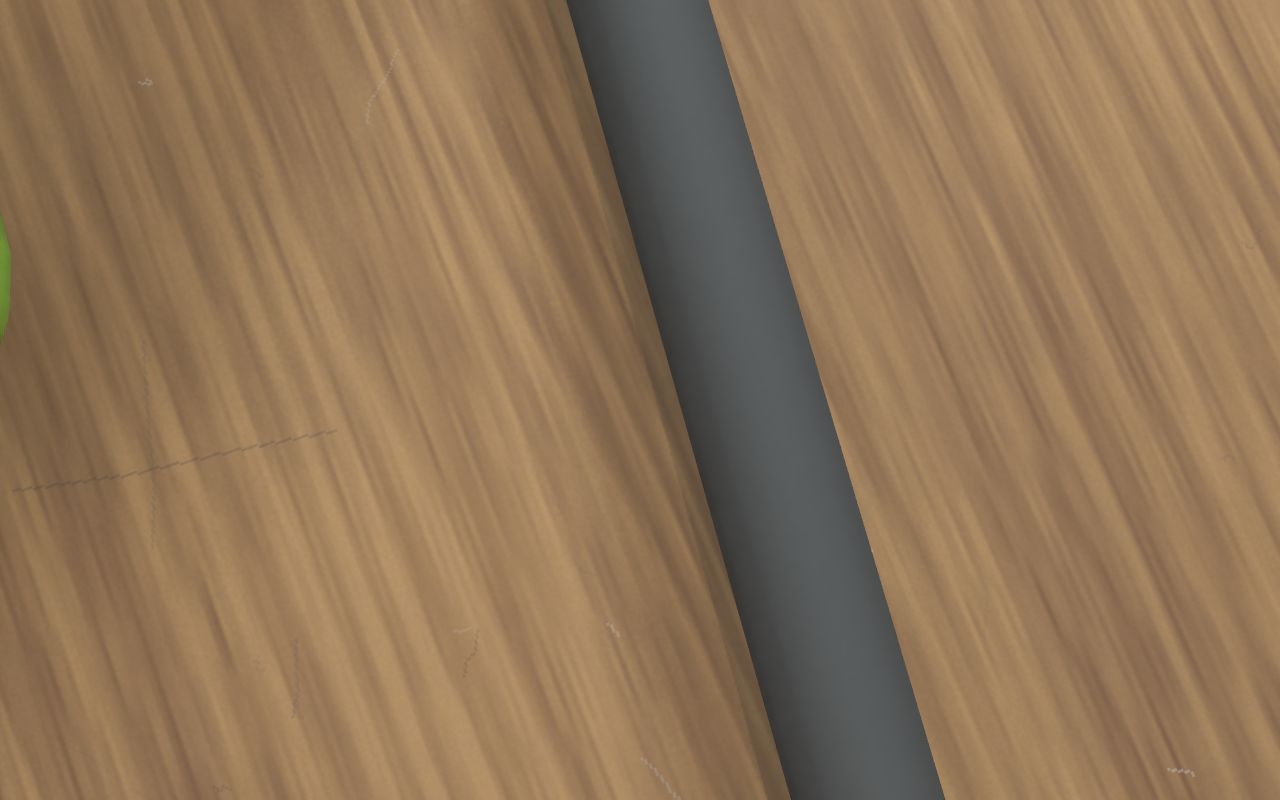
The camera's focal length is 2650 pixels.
Input: quick q: pixel (x=857, y=662) under 100 cm from the cam? Yes or no?
Output: Yes.
Input: Can you measure pixel (x=857, y=662) to pixel (x=1084, y=417)?
Output: That's roughly 7.1 cm.
Input: Give the depth of pixel (x=1084, y=417) relative to the camera.
Output: 47.5 cm or so.
Input: Depth to pixel (x=1105, y=421), please.
Output: It's about 47.5 cm away.
